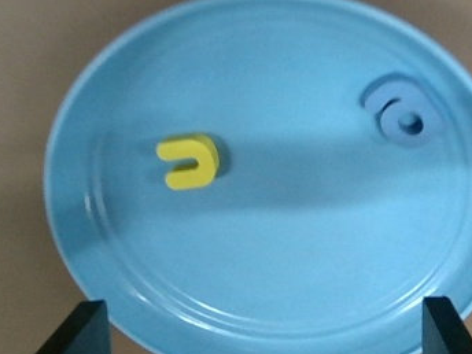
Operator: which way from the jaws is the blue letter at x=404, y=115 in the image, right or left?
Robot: right
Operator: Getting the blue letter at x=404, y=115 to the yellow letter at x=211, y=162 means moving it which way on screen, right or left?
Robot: left
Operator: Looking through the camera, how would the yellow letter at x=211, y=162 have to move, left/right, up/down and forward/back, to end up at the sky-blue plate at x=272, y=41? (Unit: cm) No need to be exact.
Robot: right 3, then up 5, then back 2
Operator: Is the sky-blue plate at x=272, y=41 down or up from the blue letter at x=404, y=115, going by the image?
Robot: up
